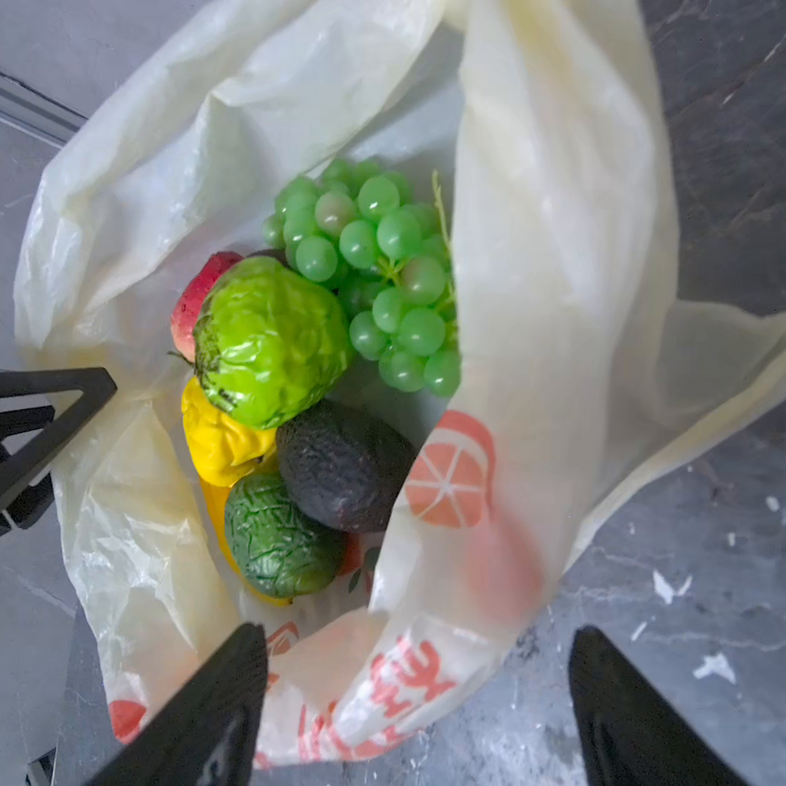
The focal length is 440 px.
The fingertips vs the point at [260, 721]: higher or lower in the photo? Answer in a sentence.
In the photo, the fingertips appear higher than the point at [260, 721].
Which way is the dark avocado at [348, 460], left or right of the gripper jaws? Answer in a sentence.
To center on the dark avocado at [348, 460], the arm must translate left.
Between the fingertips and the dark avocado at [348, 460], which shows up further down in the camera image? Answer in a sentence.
In the camera image, the fingertips appear further down.
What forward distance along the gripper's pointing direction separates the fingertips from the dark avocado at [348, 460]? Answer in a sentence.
Along the tool axis, the dark avocado at [348, 460] sits beyond the tool tip by 3.6 in.
